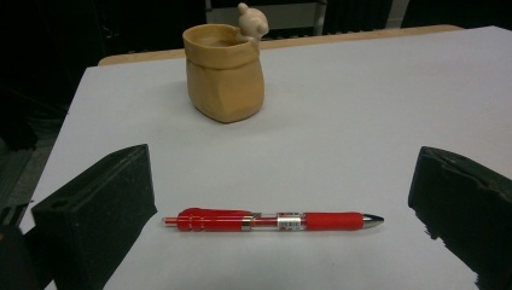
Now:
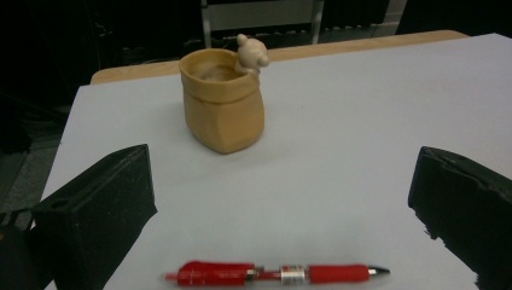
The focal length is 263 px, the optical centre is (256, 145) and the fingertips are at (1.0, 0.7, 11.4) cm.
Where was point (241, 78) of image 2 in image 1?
[242, 44]
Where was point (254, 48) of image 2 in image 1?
[254, 17]
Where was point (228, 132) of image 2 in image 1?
[229, 99]
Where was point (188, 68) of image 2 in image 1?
[192, 38]
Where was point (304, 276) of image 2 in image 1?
[300, 221]
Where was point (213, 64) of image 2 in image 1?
[215, 39]
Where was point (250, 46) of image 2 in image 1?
[250, 15]
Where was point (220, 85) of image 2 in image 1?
[221, 49]
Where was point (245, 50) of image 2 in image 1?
[246, 18]
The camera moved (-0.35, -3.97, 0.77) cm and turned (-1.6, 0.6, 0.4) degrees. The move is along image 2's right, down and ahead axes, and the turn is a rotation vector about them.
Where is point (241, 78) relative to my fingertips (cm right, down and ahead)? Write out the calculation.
In image 1: (242, 44)
Lens distortion: small
Without the rotation = (242, 44) rotated by (1.6, -0.6, -0.4) degrees = (238, 36)
Shift in y = 36 - 78 = -42 px
Pixels from centre = 36 - 145 = -109 px
Depth = (focal length * move down - pixels from centre * move ahead) / shift = (263 * (-3.97) - (-109) * 0.77) / (-42) = (-1044.11 - (-83.93)) / (-42) = -960.18 / (-42) = 22.9 cm
Right of the camera = (x - centre x) * depth / focal length = (241 - 256) * 22.9 / 263 = -1.3 cm
Down from the camera = (y - centre y) * depth / focal length = (78 - 145) * 22.9 / 263 = -5.8 cm
Offset = (right, down, depth) - fingertips = (-1.3, -5.8, 22.9) - (1.0, 0.7, 11.4) = (-2.3, -6.5, 11.5) cm
Is that point where the fingertips would close? no
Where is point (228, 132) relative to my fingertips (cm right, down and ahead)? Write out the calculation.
In image 1: (229, 99)
Lens distortion: small
Without the rotation = (229, 99) rotated by (1.6, -0.6, -0.4) degrees = (226, 92)
Shift in y = 92 - 132 = -40 px
Pixels from centre = 92 - 145 = -53 px
Depth = (focal length * move down - pixels from centre * move ahead) / shift = (263 * (-3.97) - (-53) * 0.77) / (-40) = (-1044.11 - (-40.81)) / (-40) = -1003.3 / (-40) = 25.1 cm
Right of the camera = (x - centre x) * depth / focal length = (228 - 256) * 25.1 / 263 = -2.7 cm
Down from the camera = (y - centre y) * depth / focal length = (132 - 145) * 25.1 / 263 = -1.2 cm
Offset = (right, down, depth) - fingertips = (-2.7, -1.2, 25.1) - (1.0, 0.7, 11.4) = (-3.7, -1.9, 13.7) cm
Is that point where the fingertips would close? no
